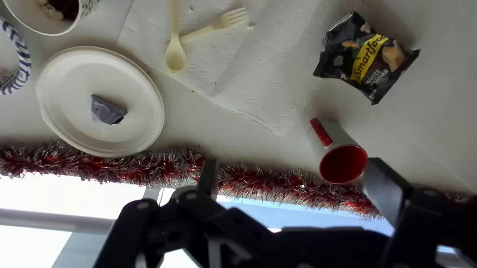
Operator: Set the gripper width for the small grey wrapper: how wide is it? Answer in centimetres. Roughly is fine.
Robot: 4 cm
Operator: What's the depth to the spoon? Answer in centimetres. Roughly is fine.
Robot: 48 cm
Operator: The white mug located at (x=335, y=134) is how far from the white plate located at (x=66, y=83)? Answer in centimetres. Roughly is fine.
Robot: 50 cm
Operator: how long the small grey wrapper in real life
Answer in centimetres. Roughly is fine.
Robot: 7 cm
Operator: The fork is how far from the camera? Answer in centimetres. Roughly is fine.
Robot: 46 cm
